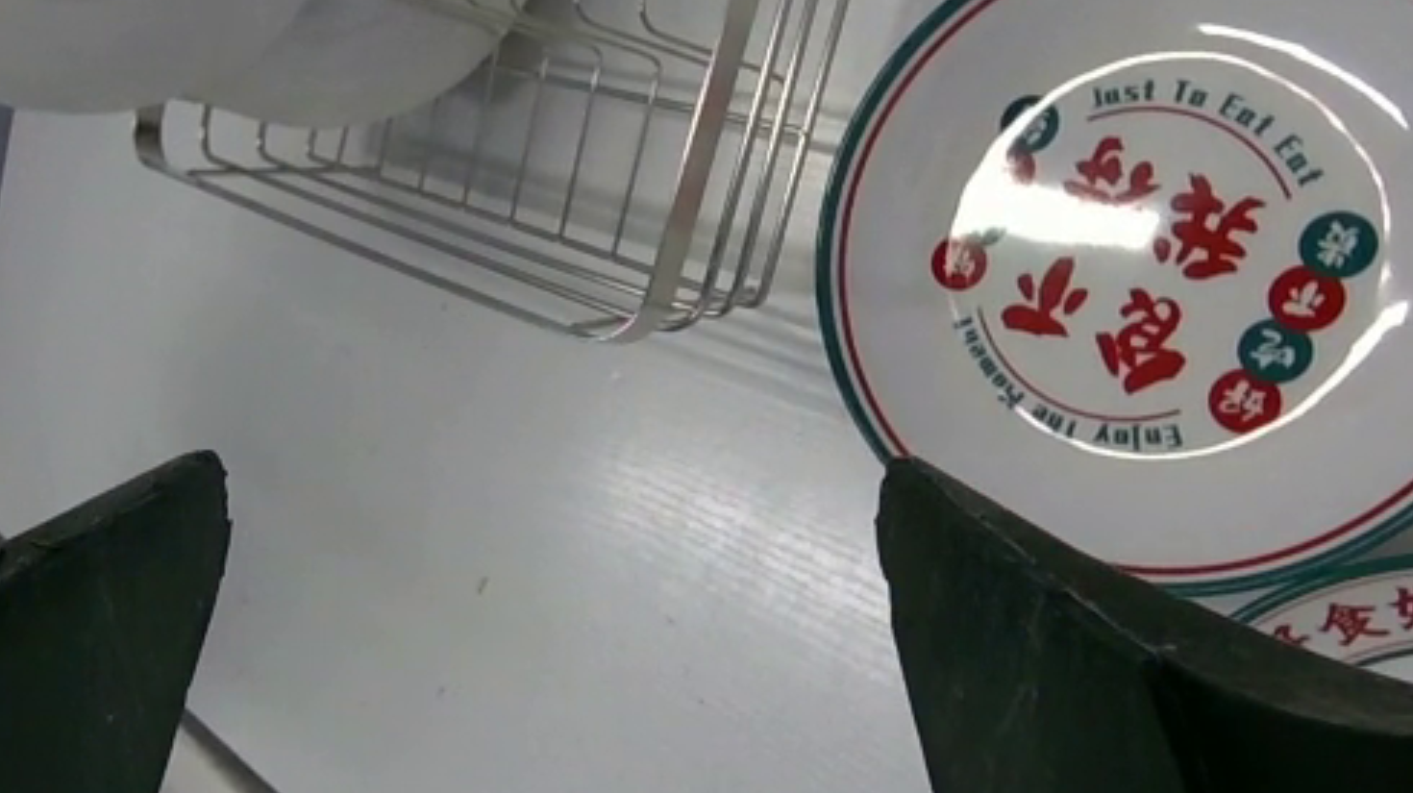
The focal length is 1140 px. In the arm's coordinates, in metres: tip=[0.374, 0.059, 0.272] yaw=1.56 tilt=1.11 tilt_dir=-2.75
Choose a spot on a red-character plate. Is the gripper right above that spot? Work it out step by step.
Red-character plate: pixel (1408, 618)
Spot straight below the gripper: (1106, 460)
Offset right in the image ≈ 0.074 m
Offset up in the image ≈ -0.040 m
Image right, in the arm's axes = (cos(yaw), sin(yaw)) = (cos(1.56), sin(1.56)) = (0.011, 1.000)
Image up, in the arm's axes = (-sin(yaw), cos(yaw)) = (-1.000, 0.011)
Move = offset right × image right + offset up × image up = 0.074 × (0.011, 1.000) + (-0.040) × (-1.000, 0.011) = (0.041, 0.074) m
Target = tip + move = (0.374, 0.059) + (0.041, 0.074) = (0.415, 0.133) m
Distance to move = √(0.041² + 0.074²) = 0.085 m
Lined up (within 0.02 m)? 0.085 ≥ 0.02, so no
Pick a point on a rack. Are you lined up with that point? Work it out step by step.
Rack: pixel (601, 188)
Spot straight below the gripper: (1106, 460)
Offset right in the image ≈ -0.197 m
Offset up in the image ≈ 0.113 m
Image right, in the arm's axes = (cos(yaw), sin(yaw)) = (cos(1.56), sin(1.56)) = (0.011, 1.000)
Image up, in the arm's axes = (-sin(yaw), cos(yaw)) = (-1.000, 0.011)
Move = offset right × image right + offset up × image up = -0.197 × (0.011, 1.000) + 0.113 × (-1.000, 0.011) = (-0.115, -0.196) m
Target = tip + move = (0.374, 0.059) + (-0.115, -0.196) = (0.259, -0.137) m
Distance to move = √((-0.115)² + (-0.196)²) = 0.227 m
Lined up (within 0.02 m)? 0.227 ≥ 0.02, so no
